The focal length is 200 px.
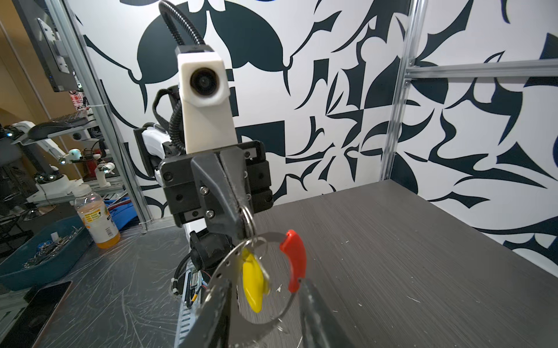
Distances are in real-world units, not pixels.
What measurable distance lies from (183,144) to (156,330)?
0.41 metres

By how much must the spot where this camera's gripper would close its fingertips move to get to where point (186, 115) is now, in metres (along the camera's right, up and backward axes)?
(-0.066, 0.099, -0.071)

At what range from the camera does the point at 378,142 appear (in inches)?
33.55

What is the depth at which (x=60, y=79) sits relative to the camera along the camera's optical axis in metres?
0.51

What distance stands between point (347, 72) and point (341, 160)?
32.1 centimetres

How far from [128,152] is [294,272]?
70.2 centimetres

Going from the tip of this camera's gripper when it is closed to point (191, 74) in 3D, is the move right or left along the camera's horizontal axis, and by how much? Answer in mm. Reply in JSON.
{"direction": "left", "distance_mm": 52}

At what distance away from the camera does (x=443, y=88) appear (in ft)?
2.08

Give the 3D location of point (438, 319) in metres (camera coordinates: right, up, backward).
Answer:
(0.344, -0.268, -0.389)

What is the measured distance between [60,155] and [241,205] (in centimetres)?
123.4

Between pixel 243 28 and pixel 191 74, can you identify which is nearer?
pixel 191 74

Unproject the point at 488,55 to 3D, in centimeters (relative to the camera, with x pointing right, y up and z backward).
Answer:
(59.0, 30.0, -51.8)

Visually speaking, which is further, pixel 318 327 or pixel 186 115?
pixel 186 115

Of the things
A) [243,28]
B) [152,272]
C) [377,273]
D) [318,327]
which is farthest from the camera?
[243,28]

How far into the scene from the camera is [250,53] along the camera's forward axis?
0.61 meters

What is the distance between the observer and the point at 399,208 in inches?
27.15

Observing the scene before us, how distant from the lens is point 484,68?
20.21 inches

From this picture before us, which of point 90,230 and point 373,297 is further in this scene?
point 90,230

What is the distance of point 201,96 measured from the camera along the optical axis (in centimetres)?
15.0

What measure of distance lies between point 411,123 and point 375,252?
526mm

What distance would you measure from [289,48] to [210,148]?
22.63 inches

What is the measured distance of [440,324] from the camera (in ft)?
1.25

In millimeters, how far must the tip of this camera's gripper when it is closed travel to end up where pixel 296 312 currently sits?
405

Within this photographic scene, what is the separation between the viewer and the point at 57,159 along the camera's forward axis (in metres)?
0.91

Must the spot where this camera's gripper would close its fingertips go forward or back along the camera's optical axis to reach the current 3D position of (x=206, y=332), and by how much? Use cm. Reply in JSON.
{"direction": "back", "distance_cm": 3.5}

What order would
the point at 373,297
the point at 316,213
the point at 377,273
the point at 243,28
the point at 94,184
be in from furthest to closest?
the point at 94,184 > the point at 316,213 > the point at 243,28 > the point at 377,273 > the point at 373,297

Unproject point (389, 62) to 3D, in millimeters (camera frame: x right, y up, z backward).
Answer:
(459, 395, -723)
